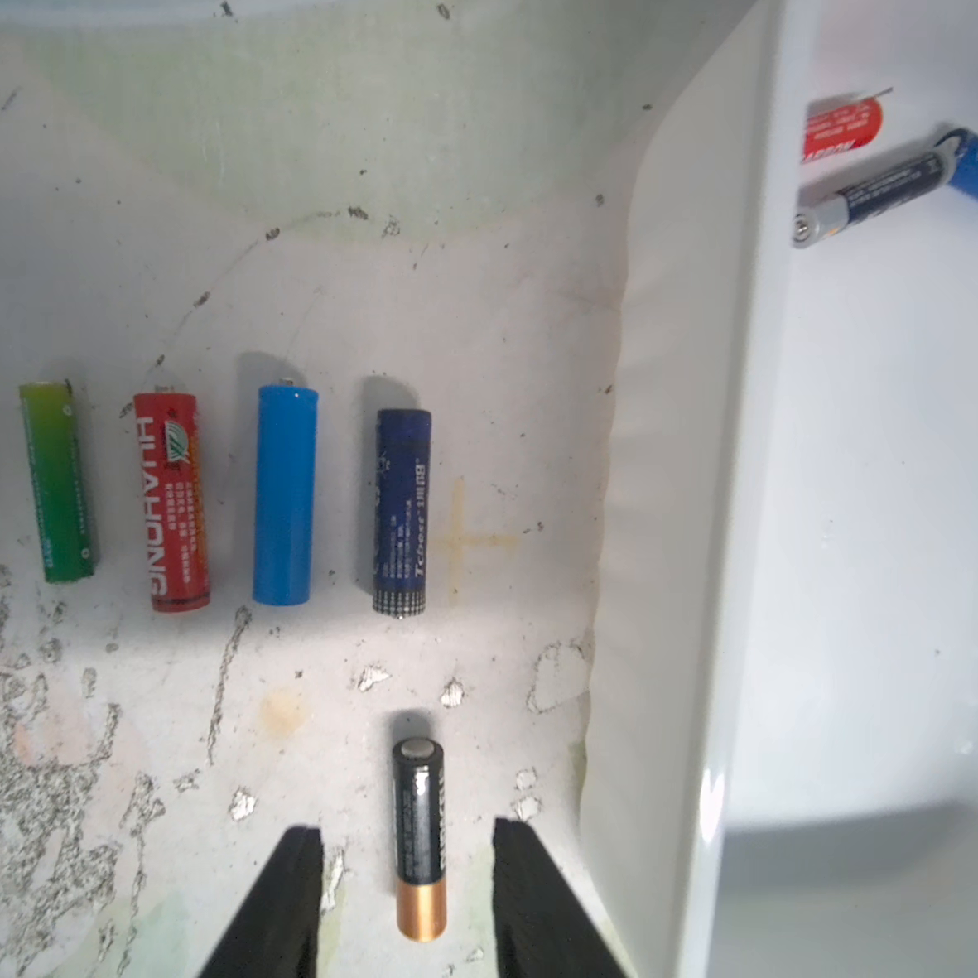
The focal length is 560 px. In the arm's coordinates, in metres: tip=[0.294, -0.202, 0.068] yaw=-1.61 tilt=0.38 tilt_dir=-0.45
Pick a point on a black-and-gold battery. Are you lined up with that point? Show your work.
Black-and-gold battery: pixel (419, 785)
Spot straight below the gripper: (376, 683)
Offset right in the image ~ 0.010 m
Offset up in the image ~ -0.021 m
Image right, in the arm's axes = (cos(yaw), sin(yaw)) = (cos(-1.61), sin(-1.61)) = (-0.039, -0.999)
Image up, in the arm's axes = (-sin(yaw), cos(yaw)) = (0.999, -0.039)
Move = offset right * image right + offset up * image up = 0.010 * (-0.039, -0.999) + (-0.021) * (0.999, -0.039) = (-0.021, -0.009) m
New position = tip + move = (0.294, -0.202) + (-0.021, -0.009) = (0.273, -0.211) m
Distance to move = sqrt((-0.021)**2 + (-0.009)**2) = 0.023 m
Lined up (within 0.02 m)? 0.023 >= 0.02, so no
